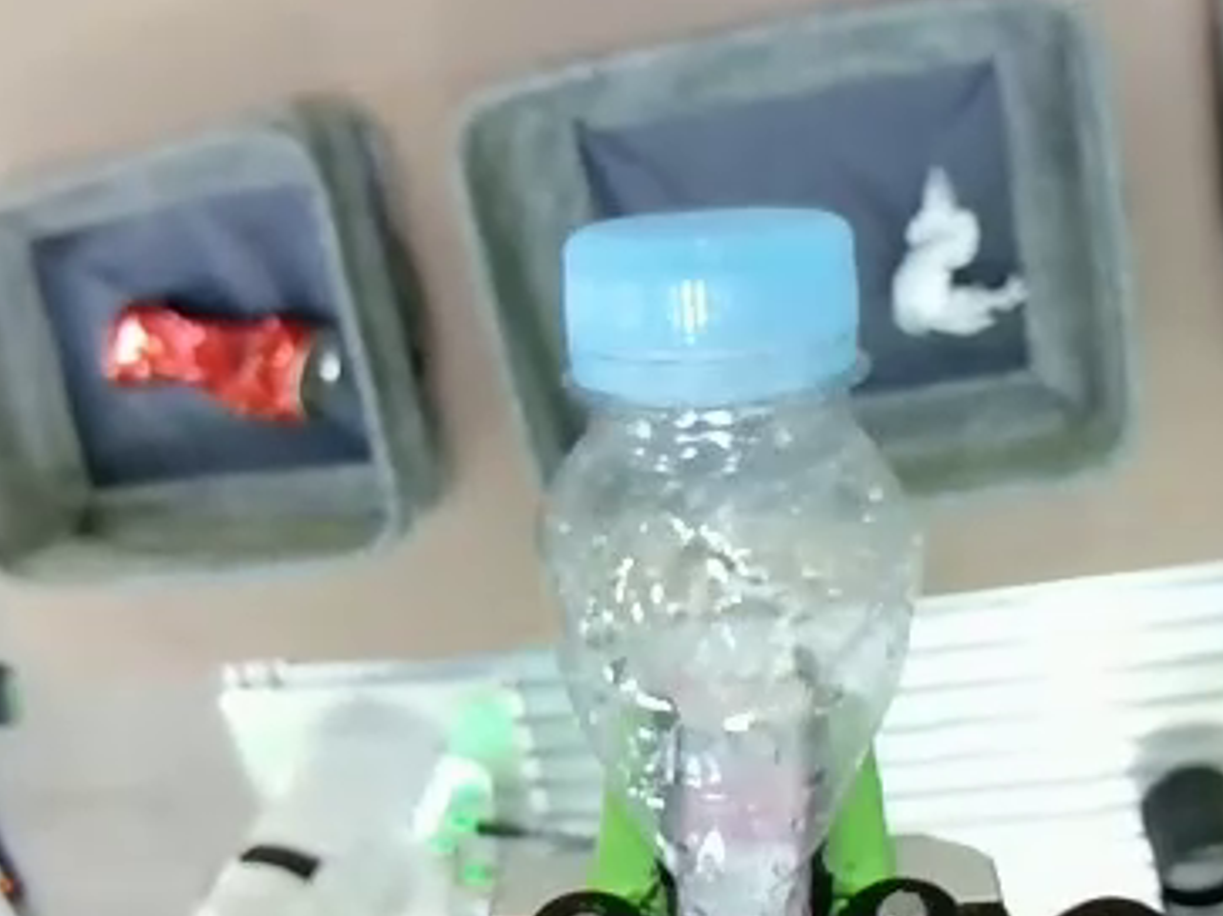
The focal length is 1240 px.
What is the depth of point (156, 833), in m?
2.001
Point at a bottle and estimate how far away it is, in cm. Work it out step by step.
Location: (732, 543)
Endpoints: (584, 723), (897, 677)
Apparent span = √((897 − 584)² + (723 − 677)²) = 316 px
Physical span ≈ 3.1 cm
Depth = focal length × physical span / apparent span = 1240 × 3.1 / 316 = 12.2 cm
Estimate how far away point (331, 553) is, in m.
0.612
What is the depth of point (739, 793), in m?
0.115
